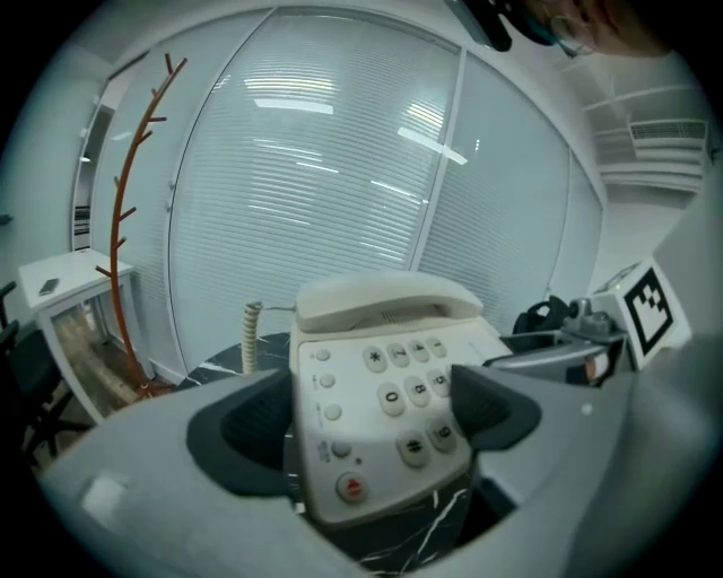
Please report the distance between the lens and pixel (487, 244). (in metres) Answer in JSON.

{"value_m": 0.723}

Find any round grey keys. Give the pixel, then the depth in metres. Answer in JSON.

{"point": [393, 396], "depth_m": 0.079}

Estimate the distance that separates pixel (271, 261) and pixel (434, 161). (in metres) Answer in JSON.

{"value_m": 0.776}

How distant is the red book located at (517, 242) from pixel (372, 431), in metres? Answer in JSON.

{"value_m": null}

